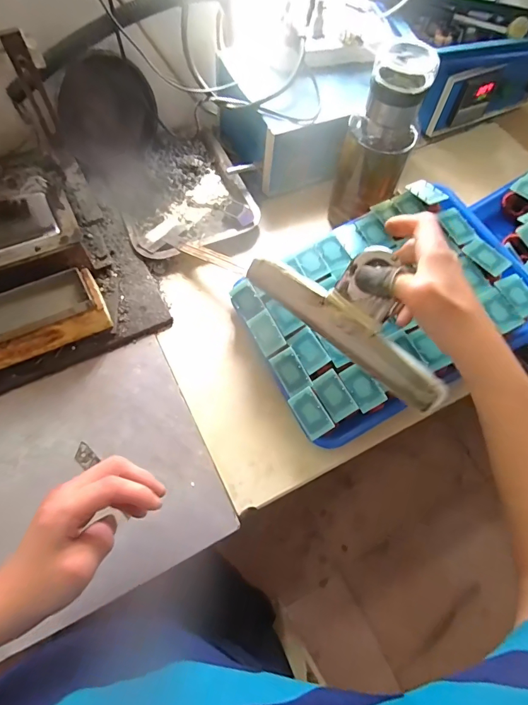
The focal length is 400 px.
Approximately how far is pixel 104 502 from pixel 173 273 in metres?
0.345

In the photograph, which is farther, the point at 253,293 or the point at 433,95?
the point at 433,95

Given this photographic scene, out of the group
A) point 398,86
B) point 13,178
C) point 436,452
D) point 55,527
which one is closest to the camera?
point 55,527

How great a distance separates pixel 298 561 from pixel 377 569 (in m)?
0.213

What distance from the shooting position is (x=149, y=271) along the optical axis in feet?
1.792

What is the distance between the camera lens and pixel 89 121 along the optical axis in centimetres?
62.3

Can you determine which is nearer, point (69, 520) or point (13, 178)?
point (69, 520)

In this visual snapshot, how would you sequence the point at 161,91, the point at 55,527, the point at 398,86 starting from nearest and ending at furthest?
the point at 55,527 → the point at 398,86 → the point at 161,91

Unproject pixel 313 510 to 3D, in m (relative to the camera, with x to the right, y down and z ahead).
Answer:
(0.135, 0.427, 1.070)

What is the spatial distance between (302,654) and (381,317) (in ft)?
2.403

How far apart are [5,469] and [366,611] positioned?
98.5 centimetres

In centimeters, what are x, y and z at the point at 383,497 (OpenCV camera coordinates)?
(32.5, 39.6, 107.8)

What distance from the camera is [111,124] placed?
2.065 feet

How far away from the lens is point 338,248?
486 millimetres

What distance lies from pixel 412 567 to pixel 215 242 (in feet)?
3.069

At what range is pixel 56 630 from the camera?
0.363 metres

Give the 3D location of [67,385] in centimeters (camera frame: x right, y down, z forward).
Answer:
(-23.4, 3.9, 47.2)

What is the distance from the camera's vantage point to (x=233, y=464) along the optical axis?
0.440 m

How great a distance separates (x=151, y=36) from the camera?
0.529 m

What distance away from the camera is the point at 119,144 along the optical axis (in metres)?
0.649

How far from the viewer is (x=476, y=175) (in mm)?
862

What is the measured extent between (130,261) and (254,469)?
322 millimetres

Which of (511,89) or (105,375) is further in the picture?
(511,89)
